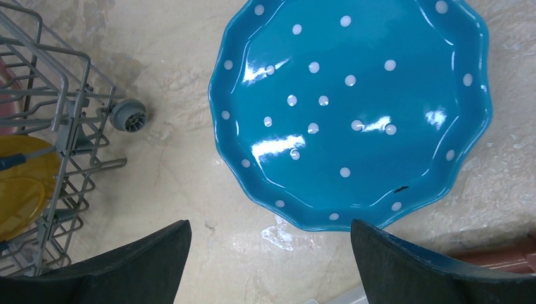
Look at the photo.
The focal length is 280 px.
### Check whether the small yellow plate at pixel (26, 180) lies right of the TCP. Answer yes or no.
No

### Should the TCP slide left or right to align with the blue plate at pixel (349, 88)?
Right

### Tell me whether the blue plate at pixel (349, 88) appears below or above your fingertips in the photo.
Above

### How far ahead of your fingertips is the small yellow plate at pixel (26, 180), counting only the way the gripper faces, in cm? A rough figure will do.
8 centimeters

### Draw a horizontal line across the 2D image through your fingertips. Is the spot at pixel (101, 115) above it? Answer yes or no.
Yes

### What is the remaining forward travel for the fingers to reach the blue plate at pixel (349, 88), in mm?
96 millimeters

